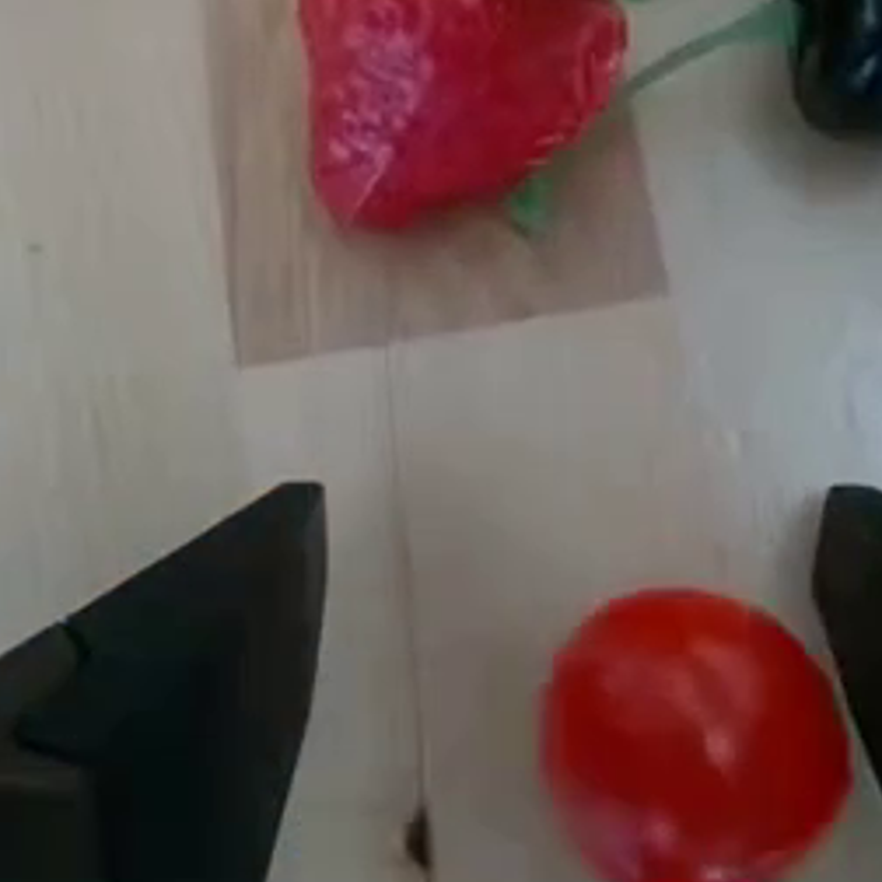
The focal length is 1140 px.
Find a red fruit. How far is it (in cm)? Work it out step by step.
Position in the image: (691, 722)
Opposite edges: (544, 749), (848, 749)
Span in the image = 848 - 544 = 304 px
Actual span ≈ 2.6 cm
Depth = focal length * actual span / span in the image = 1140 * 2.6 / 304 = 9.8 cm
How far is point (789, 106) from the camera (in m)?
0.12
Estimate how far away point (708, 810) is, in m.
0.09
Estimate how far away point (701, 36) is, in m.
0.12
